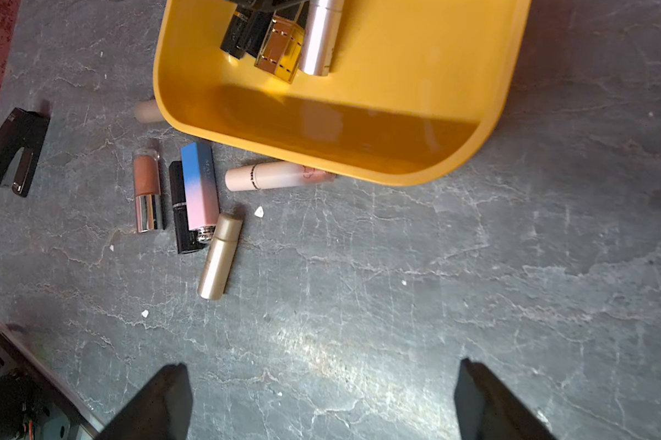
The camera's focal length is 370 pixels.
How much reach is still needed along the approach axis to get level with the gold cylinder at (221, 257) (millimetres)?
176 millimetres
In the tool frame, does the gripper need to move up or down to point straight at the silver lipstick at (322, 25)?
Up
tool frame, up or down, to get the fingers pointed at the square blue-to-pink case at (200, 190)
Down
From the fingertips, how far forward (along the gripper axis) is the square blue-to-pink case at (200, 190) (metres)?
0.211 metres
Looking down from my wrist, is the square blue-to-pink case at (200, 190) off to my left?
Yes
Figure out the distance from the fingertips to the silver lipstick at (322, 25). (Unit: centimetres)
22.7 centimetres
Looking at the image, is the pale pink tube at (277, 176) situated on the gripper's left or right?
Left
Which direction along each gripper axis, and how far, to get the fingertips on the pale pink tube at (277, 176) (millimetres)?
32 millimetres to the left / 37 millimetres down / 187 millimetres forward
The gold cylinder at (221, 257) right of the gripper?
No
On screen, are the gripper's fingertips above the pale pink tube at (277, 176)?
No
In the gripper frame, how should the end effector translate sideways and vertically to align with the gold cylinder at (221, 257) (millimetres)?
80 millimetres to the left / 99 millimetres down
